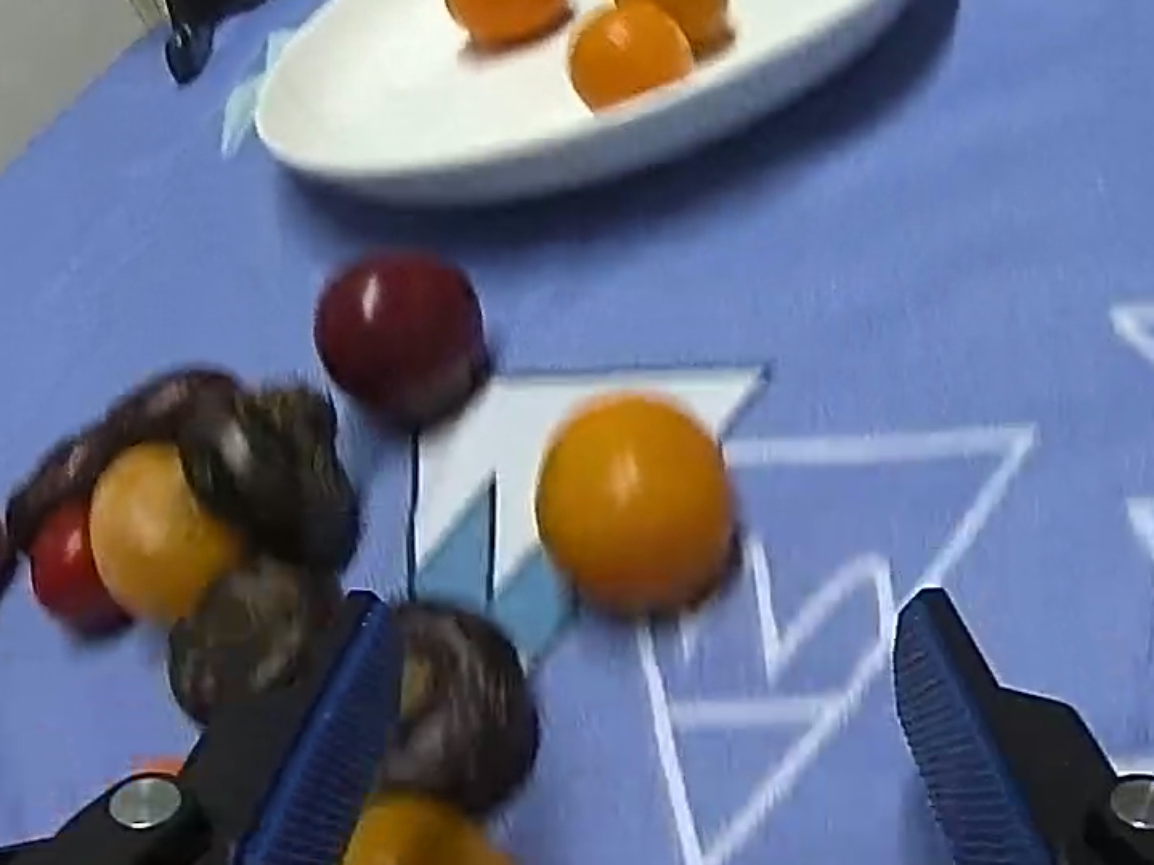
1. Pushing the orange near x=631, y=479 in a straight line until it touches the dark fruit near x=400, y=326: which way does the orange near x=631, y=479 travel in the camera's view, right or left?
left
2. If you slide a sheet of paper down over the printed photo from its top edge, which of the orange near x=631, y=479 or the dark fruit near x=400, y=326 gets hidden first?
the dark fruit
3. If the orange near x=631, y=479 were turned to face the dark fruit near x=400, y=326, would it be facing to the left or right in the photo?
left
